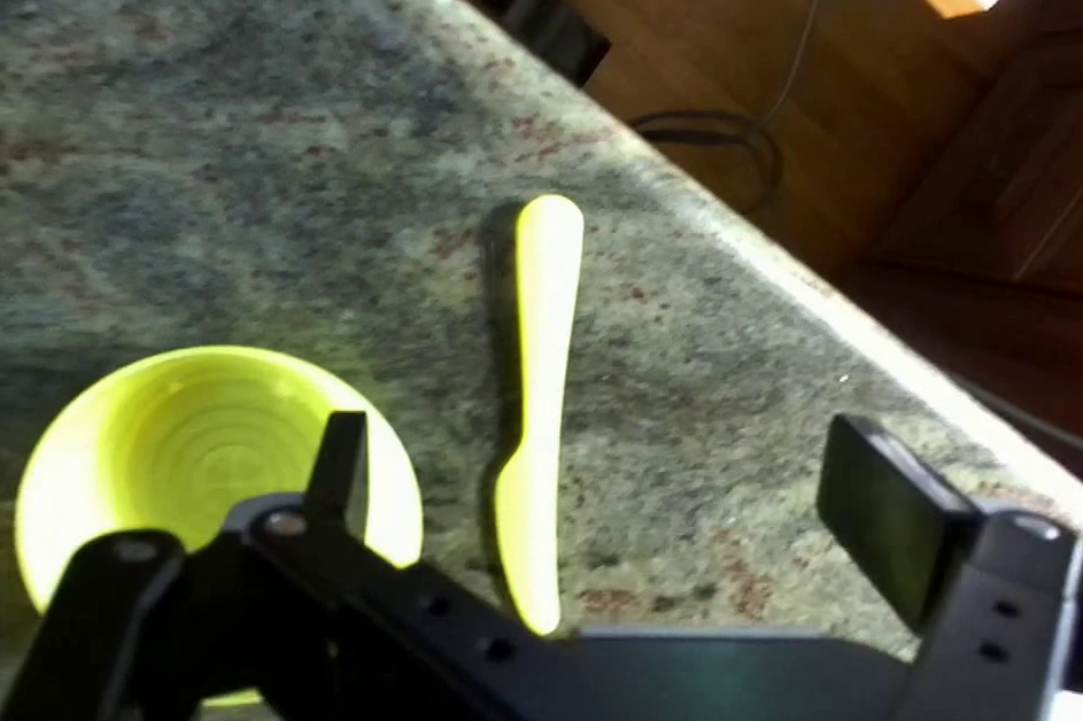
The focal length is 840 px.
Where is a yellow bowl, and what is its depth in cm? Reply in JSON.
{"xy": [185, 436], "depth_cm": 29.4}
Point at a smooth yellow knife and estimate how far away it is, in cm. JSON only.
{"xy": [548, 227], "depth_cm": 30.1}
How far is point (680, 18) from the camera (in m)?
1.186
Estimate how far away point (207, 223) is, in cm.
28.4
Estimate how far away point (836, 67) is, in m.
1.232
